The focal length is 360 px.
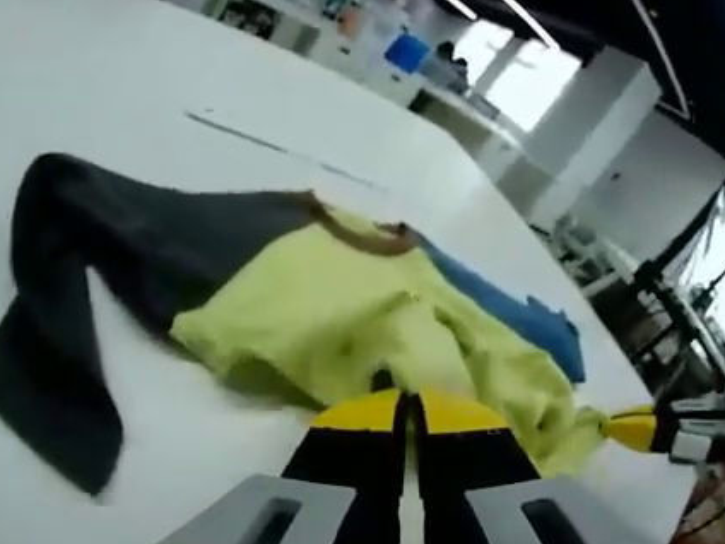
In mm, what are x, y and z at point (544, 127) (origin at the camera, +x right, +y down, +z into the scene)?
(2261, -1795, 3879)

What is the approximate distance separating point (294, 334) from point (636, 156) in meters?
5.428

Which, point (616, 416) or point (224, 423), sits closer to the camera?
point (224, 423)

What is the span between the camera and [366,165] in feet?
1.689

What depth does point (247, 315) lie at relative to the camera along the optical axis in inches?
8.72

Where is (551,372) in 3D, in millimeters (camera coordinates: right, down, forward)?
(167, 95, 289)

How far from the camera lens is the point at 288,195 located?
33.5 cm

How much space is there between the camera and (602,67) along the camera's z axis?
3218 millimetres

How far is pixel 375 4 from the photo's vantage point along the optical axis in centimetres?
452.7

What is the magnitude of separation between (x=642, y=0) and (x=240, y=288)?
376.6cm

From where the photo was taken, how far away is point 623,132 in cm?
338.6

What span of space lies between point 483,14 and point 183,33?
256.86 inches

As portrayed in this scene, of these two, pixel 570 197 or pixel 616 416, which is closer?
pixel 616 416

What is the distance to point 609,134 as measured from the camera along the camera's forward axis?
132.33 inches

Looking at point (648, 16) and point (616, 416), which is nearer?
point (616, 416)

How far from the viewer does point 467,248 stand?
1.616 feet

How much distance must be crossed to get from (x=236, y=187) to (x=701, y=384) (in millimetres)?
2155

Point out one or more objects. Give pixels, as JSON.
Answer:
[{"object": "dark sleeve", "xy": [53, 284]}]
